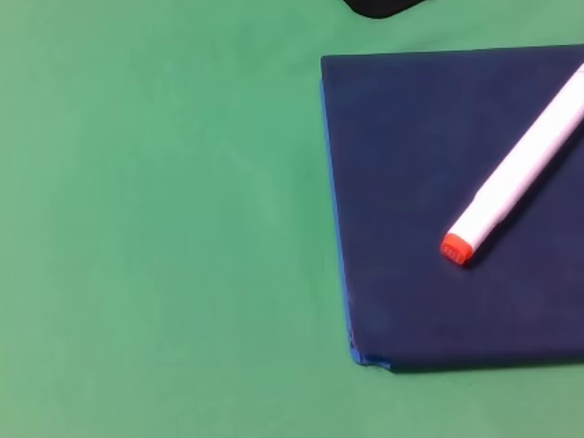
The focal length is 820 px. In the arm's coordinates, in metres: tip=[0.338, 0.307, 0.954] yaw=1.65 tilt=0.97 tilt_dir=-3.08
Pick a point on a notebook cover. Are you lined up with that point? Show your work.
Notebook cover: at (561, 283)
Where the gripper would land if lowered straight down: below the picture
Offset right in the picture ≈ 0.132 m
Offset up in the picture ≈ 0.104 m
Picture right, in the arm's axes = (cos(yaw), sin(yaw)) = (cos(1.65), sin(1.65)) = (-0.079, 0.997)
Picture up, in the arm's axes = (-sin(yaw), cos(yaw)) = (-0.997, -0.079)
Move = offset right * picture right + offset up * picture up = 0.132 * (-0.079, 0.997) + 0.104 * (-0.997, -0.079) = (-0.114, 0.123) m
New position = tip + move = (0.338, 0.307) + (-0.114, 0.123) = (0.224, 0.430) m
Length of the move = sqrt((-0.114)^2 + 0.123^2) = 0.168 m
Lined up (within 0.02 m)? 0.168 >= 0.02, so no
